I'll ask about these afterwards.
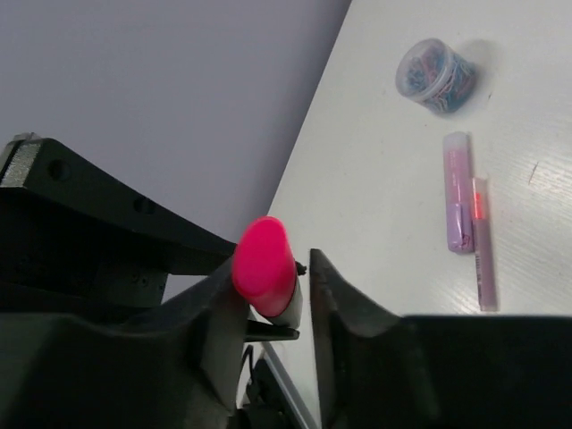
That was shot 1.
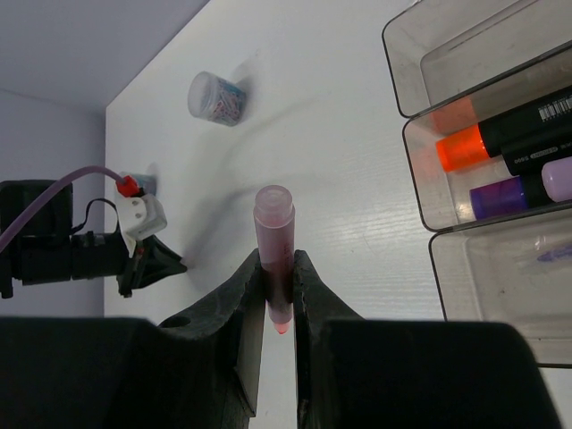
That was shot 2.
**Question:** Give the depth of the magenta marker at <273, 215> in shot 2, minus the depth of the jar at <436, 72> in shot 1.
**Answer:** -23.2 cm

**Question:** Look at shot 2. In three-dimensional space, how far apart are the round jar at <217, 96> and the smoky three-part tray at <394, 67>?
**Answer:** approx. 25.1 cm

